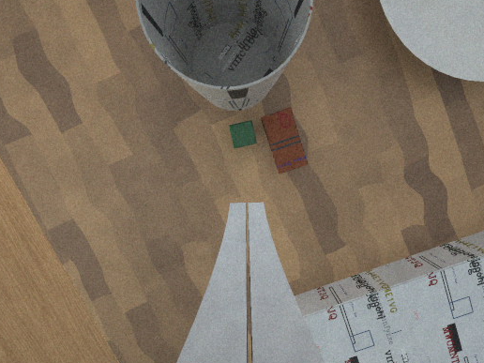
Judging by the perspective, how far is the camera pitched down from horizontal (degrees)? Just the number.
82

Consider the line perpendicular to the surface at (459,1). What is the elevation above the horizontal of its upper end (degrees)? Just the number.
90

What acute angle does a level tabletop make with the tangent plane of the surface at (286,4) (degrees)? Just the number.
87

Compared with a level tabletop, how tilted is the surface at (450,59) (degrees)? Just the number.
31

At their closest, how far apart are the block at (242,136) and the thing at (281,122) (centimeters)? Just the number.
0.9

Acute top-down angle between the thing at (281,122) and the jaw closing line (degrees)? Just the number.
72

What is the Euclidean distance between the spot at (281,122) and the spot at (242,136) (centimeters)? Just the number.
3.7

